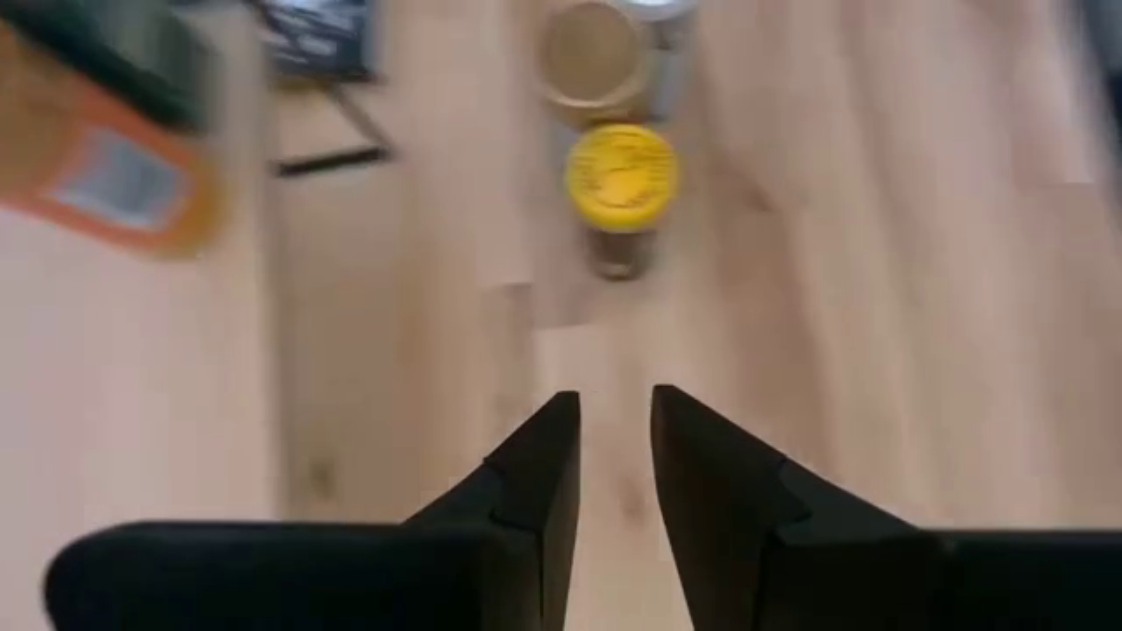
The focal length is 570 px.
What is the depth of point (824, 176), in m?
0.359
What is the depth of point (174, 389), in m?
0.212
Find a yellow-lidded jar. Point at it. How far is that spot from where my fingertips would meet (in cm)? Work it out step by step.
Where the fingertips would meet: pixel (618, 421), depth ≈ 11.0 cm
Yellow-lidded jar: pixel (621, 167), depth ≈ 25.4 cm
Ahead = object depth − fingertip depth = 25.4 − 11.0 = 14.4 cm
Right of the fingertips ≈ 1.5 cm
Down from the fingertips ≈ -8.8 cm
Total distance = √(ahead² + right² + down²) = √(14.4² + 1.5² + (-8.8)²) = 16.9 cm
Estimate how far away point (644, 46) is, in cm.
26.3
